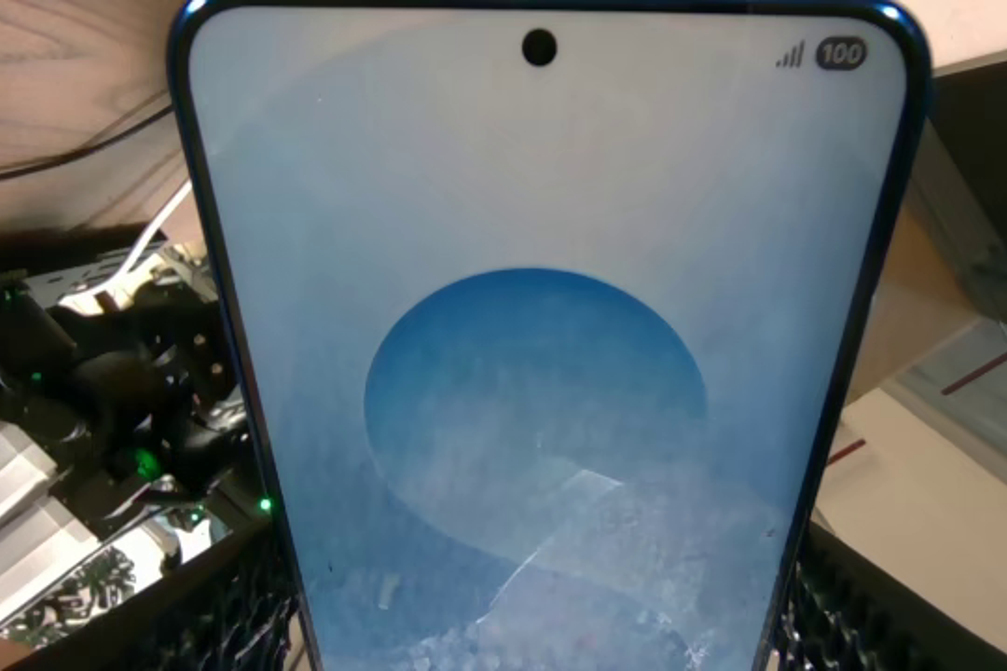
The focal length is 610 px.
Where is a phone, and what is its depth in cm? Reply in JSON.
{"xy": [551, 198], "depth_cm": 6.8}
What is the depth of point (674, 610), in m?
0.091
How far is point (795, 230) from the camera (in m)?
0.068
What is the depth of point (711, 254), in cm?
6.9
